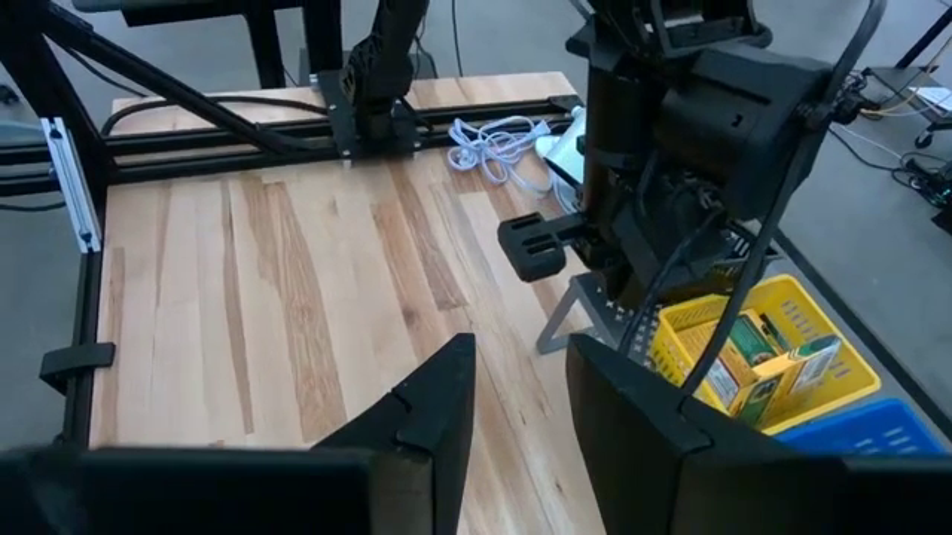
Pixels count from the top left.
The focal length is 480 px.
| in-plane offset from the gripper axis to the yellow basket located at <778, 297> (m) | 0.265 to the right / 0.122 down |
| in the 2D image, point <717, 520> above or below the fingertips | below |
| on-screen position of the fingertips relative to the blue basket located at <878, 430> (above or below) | above |
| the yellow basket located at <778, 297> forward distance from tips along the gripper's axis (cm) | 30.6 |
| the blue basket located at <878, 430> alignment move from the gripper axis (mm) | 300 to the right / 191 down |
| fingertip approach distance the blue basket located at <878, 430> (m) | 0.208 |
